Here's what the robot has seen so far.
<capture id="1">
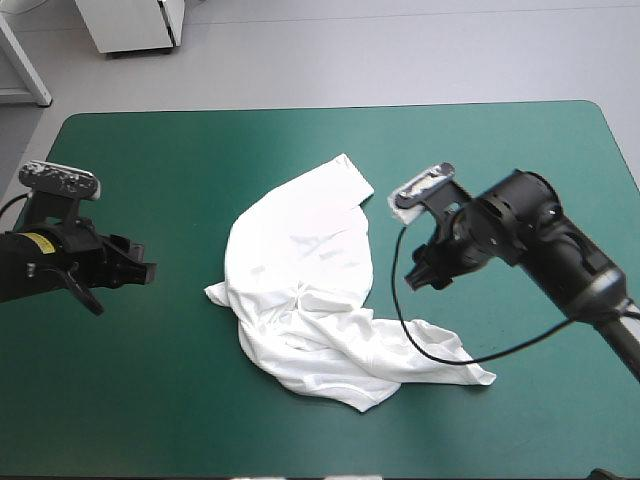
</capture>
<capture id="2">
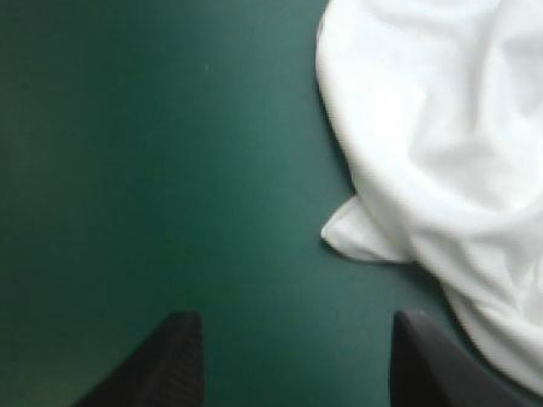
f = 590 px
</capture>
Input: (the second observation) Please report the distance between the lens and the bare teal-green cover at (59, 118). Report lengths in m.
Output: 0.429
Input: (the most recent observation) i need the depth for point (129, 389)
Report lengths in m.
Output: 0.087
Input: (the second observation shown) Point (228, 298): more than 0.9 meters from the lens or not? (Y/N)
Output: N.
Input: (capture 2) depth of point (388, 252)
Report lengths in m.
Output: 0.380
